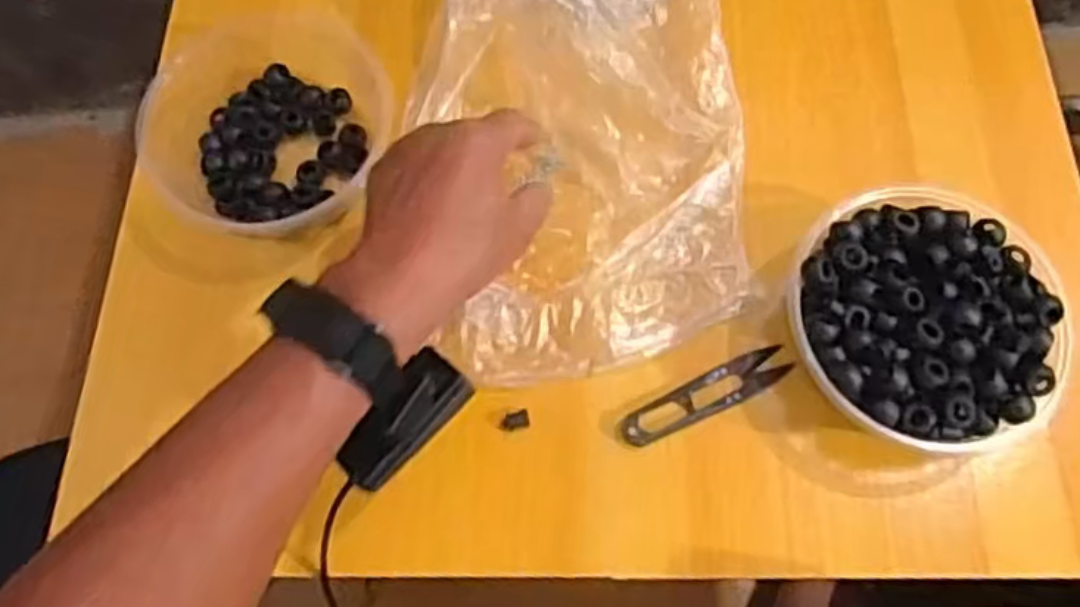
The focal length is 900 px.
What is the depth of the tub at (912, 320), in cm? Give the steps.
Edges: (788, 320), (1070, 320)
True size ≈ 15.5 cm
Apparent size = 1070 − 788 = 282 px
Distance from the camera = focal length × true size ÷ apparent size = 900 × 15.5 ÷ 282 = 49.5 cm
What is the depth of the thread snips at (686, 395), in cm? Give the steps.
Edges: (624, 443), (789, 361)
True size ≈ 10.4 cm
Apparent size = √((789 − 624)² + (443 − 361)²) = 184 px
Distance from the camera = focal length × true size ÷ apparent size = 900 × 10.4 ÷ 184 = 50.9 cm
